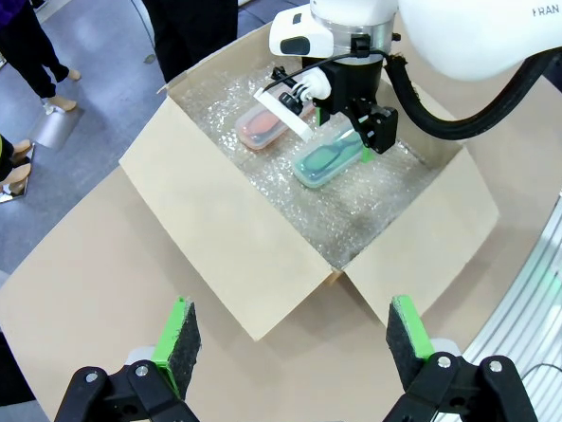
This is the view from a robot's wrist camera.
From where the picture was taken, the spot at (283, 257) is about 39.4 cm away.
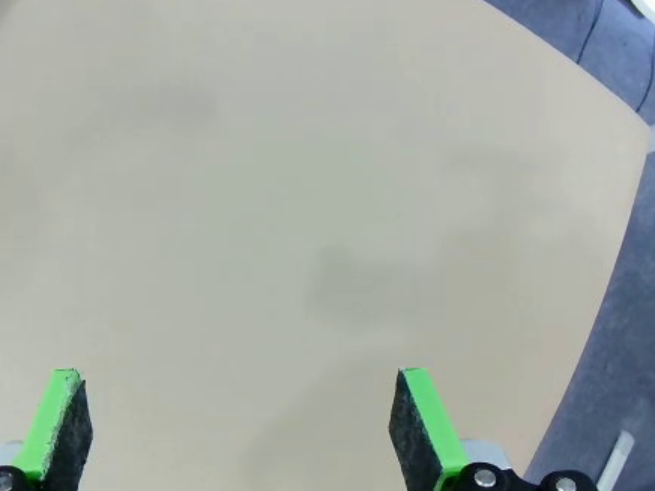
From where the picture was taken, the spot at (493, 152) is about 41.2 cm away.
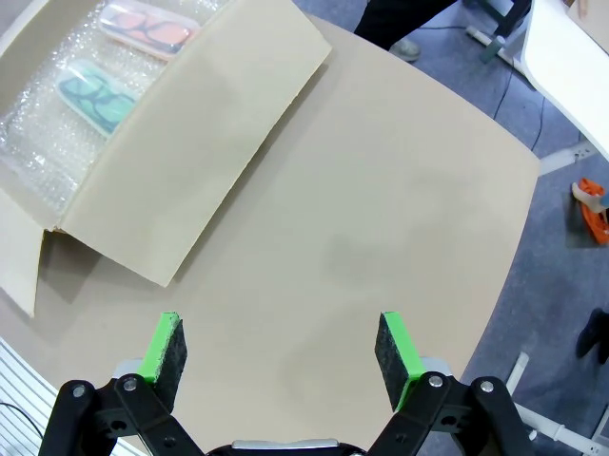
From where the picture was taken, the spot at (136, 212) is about 29.4 cm away.
